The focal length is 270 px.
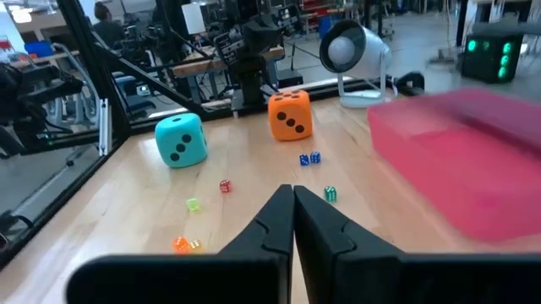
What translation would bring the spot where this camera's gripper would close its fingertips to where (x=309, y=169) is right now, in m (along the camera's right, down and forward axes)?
(0.054, 0.010, 0.327)

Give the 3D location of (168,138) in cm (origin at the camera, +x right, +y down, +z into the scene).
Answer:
(-17.8, -2.3, 48.5)

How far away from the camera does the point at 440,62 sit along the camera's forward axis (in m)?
3.925

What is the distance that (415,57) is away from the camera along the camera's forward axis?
4.174 meters

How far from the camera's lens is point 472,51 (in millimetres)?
3082

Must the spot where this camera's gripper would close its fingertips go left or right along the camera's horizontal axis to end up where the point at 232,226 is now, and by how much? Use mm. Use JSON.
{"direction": "left", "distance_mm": 57}

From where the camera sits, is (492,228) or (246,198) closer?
(492,228)

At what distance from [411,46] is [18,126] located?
552.4cm

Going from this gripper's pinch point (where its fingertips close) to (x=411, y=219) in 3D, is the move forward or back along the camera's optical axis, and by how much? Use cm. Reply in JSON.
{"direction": "forward", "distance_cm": 19.5}

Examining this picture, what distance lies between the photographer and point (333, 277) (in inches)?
2.37

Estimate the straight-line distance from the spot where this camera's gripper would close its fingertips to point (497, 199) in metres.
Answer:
0.224

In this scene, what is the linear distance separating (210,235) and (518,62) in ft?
12.840

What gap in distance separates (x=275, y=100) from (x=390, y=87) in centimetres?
35.6

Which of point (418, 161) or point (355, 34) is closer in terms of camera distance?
point (418, 161)

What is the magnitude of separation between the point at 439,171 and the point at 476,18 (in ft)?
13.423

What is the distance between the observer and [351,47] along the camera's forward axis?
57.9cm

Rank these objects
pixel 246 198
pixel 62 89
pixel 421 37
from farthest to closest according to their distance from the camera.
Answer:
pixel 421 37 > pixel 62 89 > pixel 246 198

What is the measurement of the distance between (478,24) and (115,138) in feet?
12.991

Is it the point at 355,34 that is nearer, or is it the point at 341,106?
the point at 355,34

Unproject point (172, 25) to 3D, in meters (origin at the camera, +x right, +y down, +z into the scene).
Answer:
(-0.806, -1.051, 2.285)

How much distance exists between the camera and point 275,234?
0.217 ft

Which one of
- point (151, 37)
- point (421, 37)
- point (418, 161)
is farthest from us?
point (421, 37)

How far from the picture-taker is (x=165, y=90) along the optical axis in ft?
2.290

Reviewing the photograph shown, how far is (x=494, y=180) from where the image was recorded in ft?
1.108

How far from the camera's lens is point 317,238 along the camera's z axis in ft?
0.233

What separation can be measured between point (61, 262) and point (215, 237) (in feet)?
0.645

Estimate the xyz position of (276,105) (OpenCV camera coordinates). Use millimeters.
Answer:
(14, -86, 512)
